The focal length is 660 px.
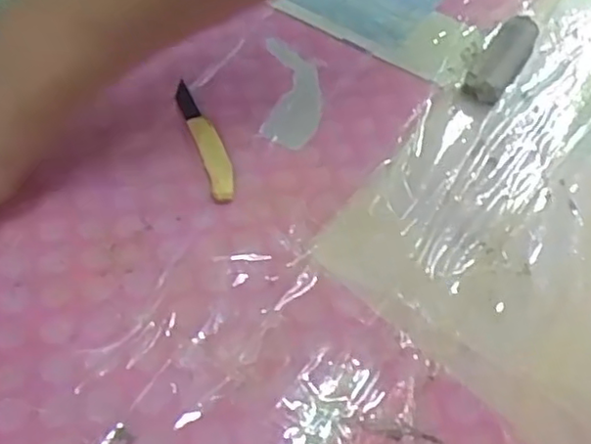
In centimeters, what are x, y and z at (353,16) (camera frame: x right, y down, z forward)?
(3.4, -12.0, 38.3)

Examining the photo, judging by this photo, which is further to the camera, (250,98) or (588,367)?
(250,98)

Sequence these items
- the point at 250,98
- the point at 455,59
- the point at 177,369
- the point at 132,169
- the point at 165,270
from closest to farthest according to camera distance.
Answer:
the point at 177,369 < the point at 165,270 < the point at 132,169 < the point at 250,98 < the point at 455,59

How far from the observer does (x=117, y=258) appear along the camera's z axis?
0.889 feet

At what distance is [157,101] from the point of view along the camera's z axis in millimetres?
323

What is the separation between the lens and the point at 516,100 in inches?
14.04

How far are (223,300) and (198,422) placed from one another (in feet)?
0.168

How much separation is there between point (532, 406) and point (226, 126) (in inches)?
7.32

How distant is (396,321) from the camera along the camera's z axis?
0.890 feet

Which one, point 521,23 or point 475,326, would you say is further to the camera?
point 521,23

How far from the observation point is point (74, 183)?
288 mm

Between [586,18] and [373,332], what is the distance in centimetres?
27.0

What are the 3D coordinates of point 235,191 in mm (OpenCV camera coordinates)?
(-27, -14, 297)

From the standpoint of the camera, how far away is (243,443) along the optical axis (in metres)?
0.232

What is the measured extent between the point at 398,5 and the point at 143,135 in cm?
18.2

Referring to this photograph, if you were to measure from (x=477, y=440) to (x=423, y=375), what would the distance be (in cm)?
3.1

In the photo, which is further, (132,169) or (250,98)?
(250,98)

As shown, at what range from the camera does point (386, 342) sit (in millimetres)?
265

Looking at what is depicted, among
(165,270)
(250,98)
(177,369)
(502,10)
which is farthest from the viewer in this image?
(502,10)

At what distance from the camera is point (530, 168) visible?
0.330 m

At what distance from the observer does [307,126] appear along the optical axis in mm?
331

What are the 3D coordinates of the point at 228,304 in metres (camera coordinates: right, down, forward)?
(-0.027, 0.033, 0.266)

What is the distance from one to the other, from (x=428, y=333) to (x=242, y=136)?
129mm
